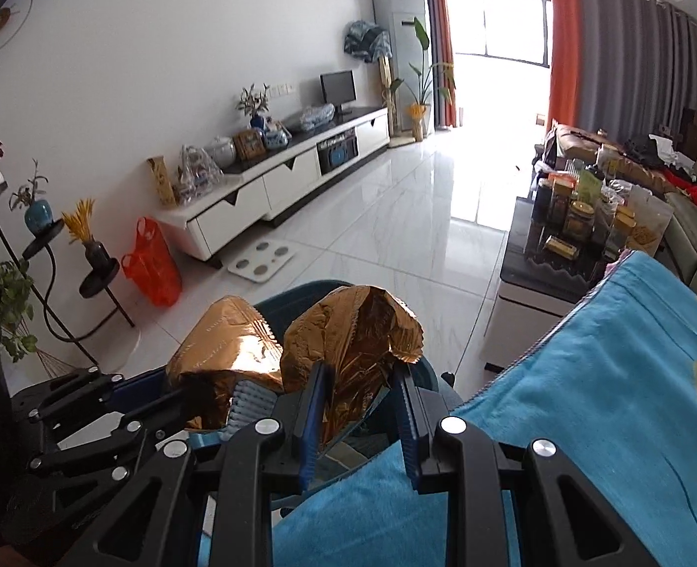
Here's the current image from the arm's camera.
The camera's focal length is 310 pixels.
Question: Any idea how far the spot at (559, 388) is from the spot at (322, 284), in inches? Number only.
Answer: 9.4

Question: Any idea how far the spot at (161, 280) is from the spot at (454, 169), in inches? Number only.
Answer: 87.1

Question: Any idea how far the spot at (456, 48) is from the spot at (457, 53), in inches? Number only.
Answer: 2.6

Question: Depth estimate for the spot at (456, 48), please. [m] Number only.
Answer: 2.629

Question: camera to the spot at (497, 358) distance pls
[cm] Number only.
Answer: 83.0

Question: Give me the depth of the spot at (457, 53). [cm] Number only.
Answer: 267.1

